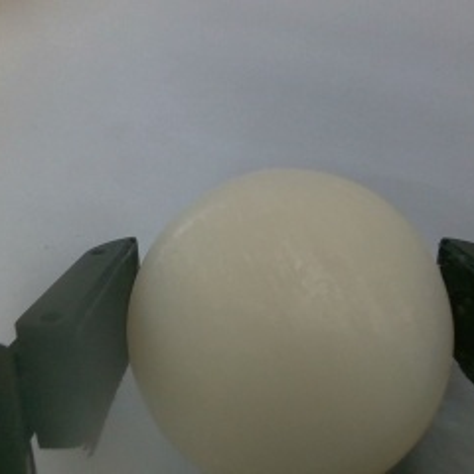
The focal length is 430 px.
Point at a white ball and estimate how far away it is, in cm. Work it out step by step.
Location: (289, 316)
Edges: (129, 321), (451, 321)
Apparent size = 451 - 129 = 322 px
True size ~ 5.7 cm
Depth = focal length * true size / apparent size = 430 * 5.7 / 322 = 7.6 cm
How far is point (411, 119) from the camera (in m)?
0.13
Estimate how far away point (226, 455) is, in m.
0.07
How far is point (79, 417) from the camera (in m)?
0.07
